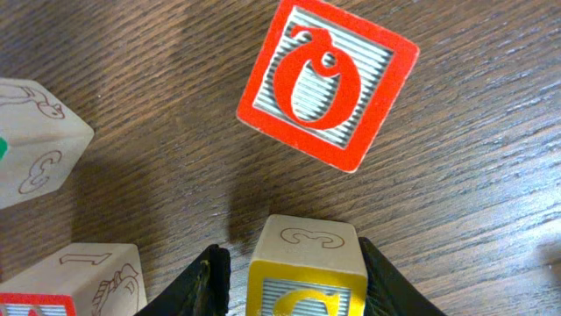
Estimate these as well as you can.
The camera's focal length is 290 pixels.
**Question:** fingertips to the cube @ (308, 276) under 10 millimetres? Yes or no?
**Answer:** no

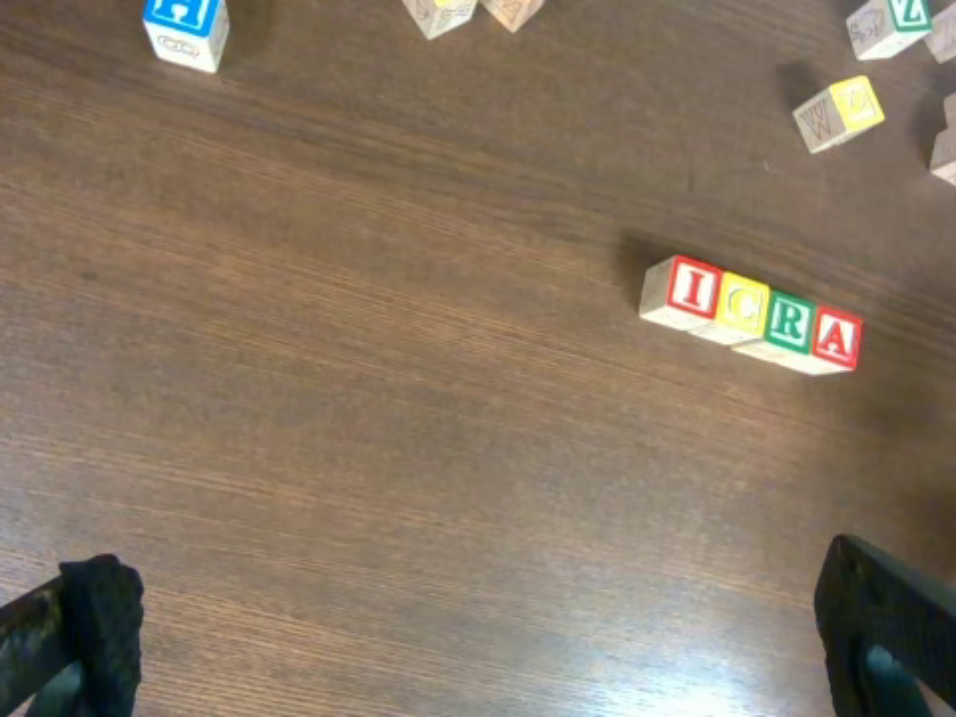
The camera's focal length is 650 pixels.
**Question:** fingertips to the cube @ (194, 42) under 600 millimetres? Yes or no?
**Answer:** yes

